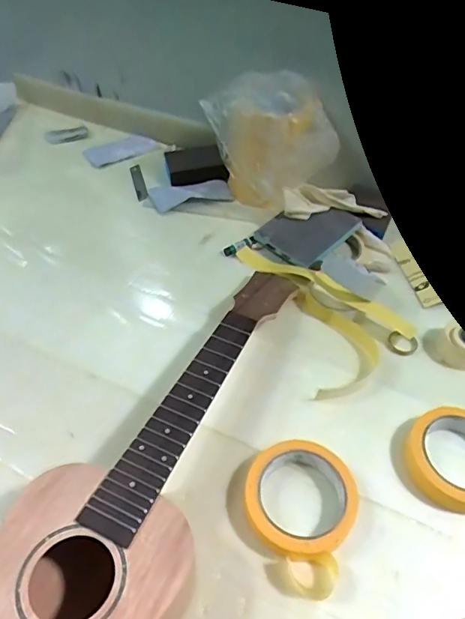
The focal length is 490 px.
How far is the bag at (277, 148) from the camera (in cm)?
67.7
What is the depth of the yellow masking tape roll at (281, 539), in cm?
42.6
